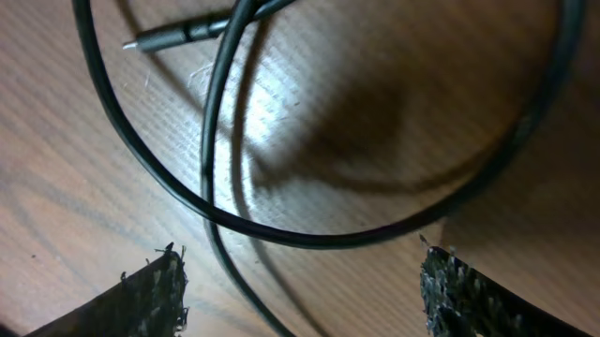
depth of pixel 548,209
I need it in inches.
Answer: 3.5
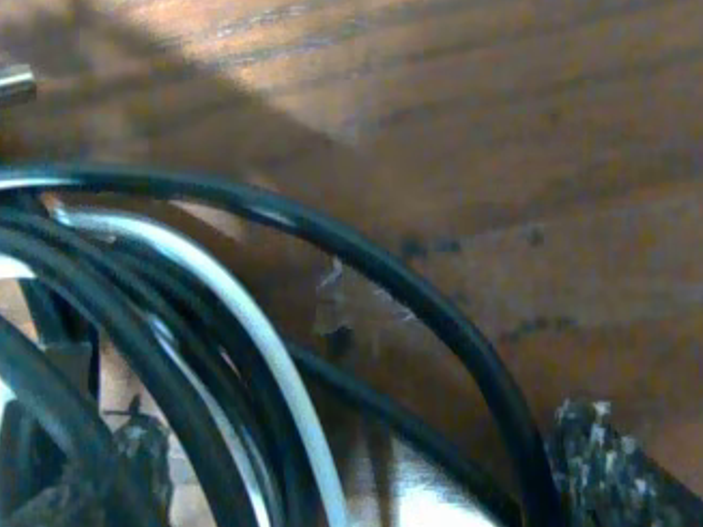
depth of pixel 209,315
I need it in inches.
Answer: 3.9
